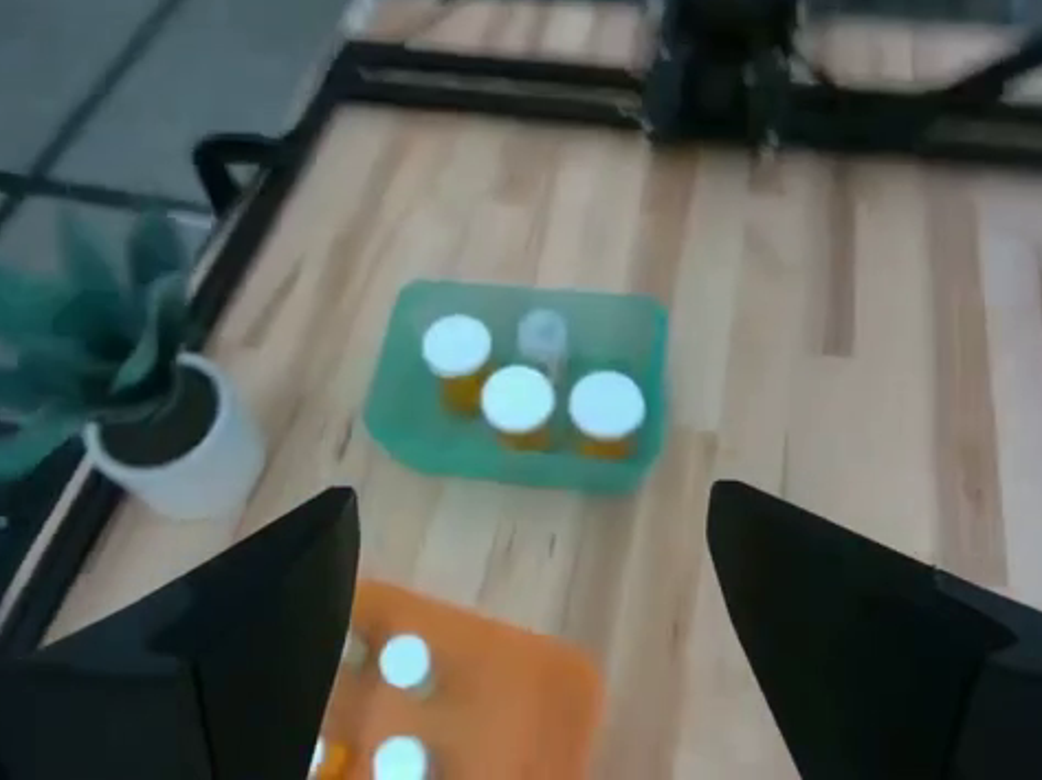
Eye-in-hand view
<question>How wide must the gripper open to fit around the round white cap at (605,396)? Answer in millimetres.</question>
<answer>45 millimetres</answer>
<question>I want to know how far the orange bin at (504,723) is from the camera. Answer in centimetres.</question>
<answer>41.6 centimetres</answer>
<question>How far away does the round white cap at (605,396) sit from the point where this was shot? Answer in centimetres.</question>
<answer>44.1 centimetres</answer>
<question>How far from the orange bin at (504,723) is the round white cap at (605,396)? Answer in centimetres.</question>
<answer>20.4 centimetres</answer>
